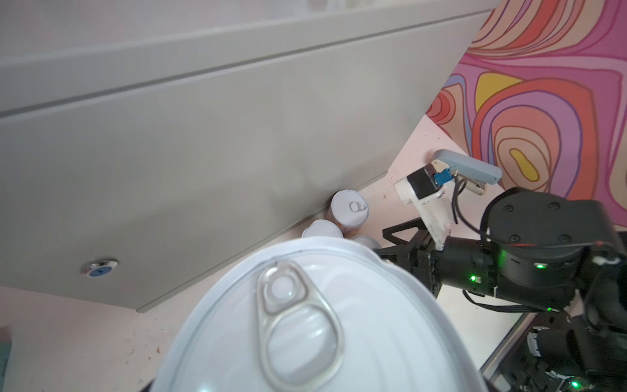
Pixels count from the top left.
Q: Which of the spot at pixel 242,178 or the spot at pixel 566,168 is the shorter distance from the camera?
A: the spot at pixel 242,178
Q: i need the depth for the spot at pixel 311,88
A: around 193 mm
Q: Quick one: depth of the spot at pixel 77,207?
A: around 155 mm
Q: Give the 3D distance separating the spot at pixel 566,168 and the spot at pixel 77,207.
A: around 828 mm
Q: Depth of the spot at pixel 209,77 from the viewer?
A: around 138 mm
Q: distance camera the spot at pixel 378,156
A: around 423 mm
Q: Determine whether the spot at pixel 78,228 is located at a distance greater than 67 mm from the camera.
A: yep
